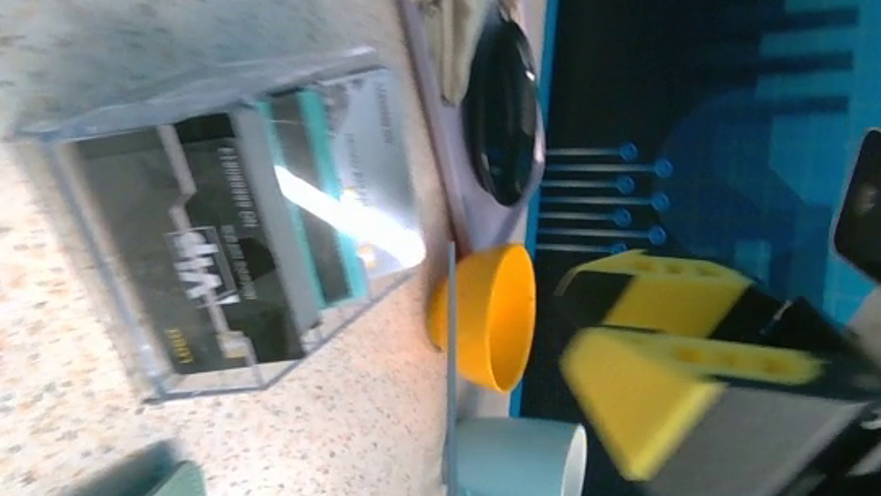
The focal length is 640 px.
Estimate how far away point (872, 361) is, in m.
0.18
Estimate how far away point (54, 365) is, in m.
0.21
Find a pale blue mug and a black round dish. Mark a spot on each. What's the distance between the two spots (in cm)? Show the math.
Pale blue mug: at (519, 464), depth ≈ 49.1 cm
Black round dish: at (503, 90), depth ≈ 52.0 cm
Offset across the image ≈ 30.2 cm
Depth offset = 52.0 − 49.1 = 2.9 cm
Straight-line distance = √(offset across the image² + depth offset²) = √(30.2² + 2.9²) = 30.3 cm
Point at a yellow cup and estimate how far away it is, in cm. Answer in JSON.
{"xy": [485, 316], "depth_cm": 42.4}
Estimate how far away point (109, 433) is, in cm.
23.1
